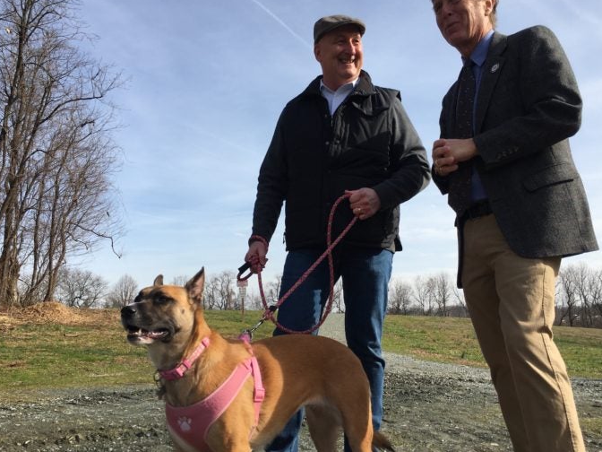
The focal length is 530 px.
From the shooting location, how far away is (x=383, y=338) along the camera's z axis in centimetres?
2610

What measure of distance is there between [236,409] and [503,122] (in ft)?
8.37

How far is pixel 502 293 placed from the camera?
3172 millimetres

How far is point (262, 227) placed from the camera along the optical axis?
189 inches

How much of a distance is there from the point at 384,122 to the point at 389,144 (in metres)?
0.20

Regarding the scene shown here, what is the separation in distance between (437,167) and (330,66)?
164 cm

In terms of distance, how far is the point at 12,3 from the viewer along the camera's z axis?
2205 centimetres

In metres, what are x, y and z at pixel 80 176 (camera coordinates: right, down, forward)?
(-12.10, -2.73, 29.12)

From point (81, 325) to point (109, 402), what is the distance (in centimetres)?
1456

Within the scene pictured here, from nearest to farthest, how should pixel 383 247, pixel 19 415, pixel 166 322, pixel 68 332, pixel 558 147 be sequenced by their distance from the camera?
pixel 558 147 → pixel 166 322 → pixel 383 247 → pixel 19 415 → pixel 68 332

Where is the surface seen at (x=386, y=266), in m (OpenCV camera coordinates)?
(0.72, 0.34, 4.43)

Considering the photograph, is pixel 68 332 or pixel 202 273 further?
pixel 68 332

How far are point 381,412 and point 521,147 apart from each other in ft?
8.17

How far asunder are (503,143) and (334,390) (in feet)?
7.08

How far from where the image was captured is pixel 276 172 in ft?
16.0

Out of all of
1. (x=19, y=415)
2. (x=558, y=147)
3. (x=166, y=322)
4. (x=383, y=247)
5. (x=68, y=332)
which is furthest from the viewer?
(x=68, y=332)

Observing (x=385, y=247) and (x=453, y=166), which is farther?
(x=385, y=247)

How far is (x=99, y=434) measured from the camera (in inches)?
222

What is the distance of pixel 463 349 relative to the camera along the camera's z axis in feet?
81.3

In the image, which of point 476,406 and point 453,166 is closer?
point 453,166

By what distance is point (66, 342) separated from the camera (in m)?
16.7

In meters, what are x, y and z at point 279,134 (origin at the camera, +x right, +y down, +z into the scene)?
(-0.20, -0.85, 4.91)

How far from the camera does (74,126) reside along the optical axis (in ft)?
86.0
